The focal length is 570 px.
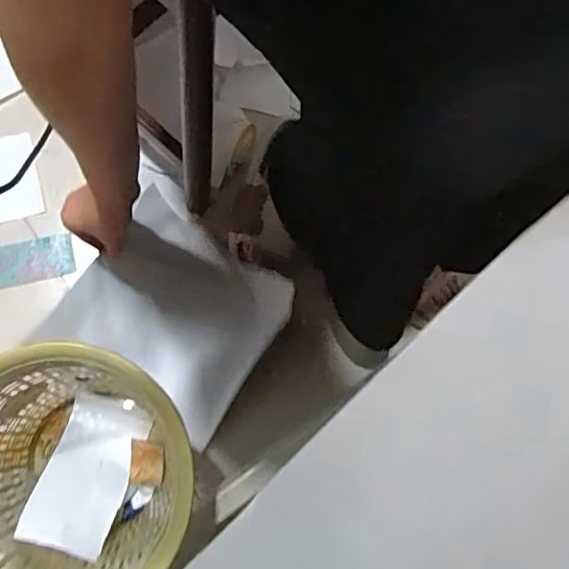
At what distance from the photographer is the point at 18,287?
2.625ft

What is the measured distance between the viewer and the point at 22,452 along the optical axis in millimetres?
705

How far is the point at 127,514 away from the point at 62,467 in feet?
0.364

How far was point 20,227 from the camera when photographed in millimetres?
809

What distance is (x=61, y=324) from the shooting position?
2.264 ft

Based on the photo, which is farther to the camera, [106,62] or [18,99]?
[18,99]

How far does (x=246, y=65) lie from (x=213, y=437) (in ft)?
1.877

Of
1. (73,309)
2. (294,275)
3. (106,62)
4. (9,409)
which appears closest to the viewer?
(106,62)

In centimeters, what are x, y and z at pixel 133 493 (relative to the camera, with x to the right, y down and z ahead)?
(-20.6, 28.4, 76.0)

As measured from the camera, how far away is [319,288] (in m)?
0.753

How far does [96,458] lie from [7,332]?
8.93 inches

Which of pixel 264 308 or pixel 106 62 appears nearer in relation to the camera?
pixel 106 62

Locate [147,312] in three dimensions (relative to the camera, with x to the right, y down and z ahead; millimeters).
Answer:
(-187, 38, 757)

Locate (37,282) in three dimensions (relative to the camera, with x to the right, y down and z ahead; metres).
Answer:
(-0.363, -0.003, 0.807)

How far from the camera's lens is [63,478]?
0.693m

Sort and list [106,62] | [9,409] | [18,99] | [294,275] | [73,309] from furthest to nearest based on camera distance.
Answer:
[18,99] → [294,275] → [73,309] → [9,409] → [106,62]

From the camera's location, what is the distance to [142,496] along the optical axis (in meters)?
0.761

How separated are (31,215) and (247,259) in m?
0.331

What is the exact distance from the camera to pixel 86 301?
707mm

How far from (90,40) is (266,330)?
0.478 meters

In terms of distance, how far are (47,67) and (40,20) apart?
0.115 ft

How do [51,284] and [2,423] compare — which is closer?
[2,423]

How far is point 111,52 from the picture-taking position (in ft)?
1.277
